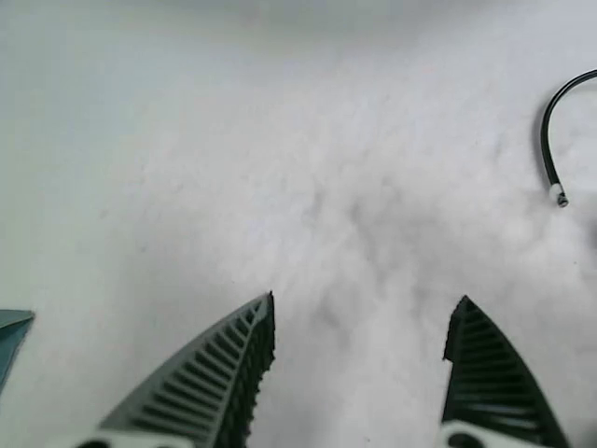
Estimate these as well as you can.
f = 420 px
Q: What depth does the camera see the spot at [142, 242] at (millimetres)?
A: 189 millimetres
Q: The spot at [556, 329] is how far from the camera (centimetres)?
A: 15.0 centimetres
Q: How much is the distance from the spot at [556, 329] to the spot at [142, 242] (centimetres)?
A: 16.7 centimetres
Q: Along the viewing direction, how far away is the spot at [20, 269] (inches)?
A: 7.6 inches
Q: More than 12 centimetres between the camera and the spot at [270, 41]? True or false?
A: True
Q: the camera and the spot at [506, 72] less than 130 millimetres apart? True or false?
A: False
